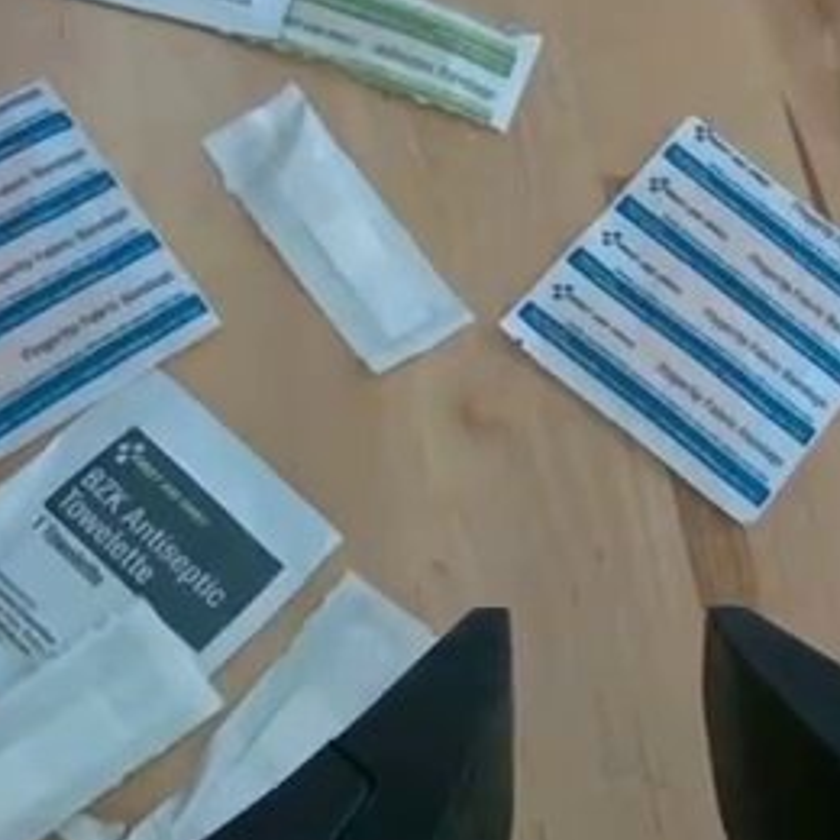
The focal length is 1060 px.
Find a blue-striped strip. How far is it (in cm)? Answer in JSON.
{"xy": [709, 318], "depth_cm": 20.5}
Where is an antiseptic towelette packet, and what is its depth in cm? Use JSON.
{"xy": [117, 541], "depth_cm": 17.5}
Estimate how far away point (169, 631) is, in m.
0.173
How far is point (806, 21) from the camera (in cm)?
22.9
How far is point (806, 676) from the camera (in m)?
0.087
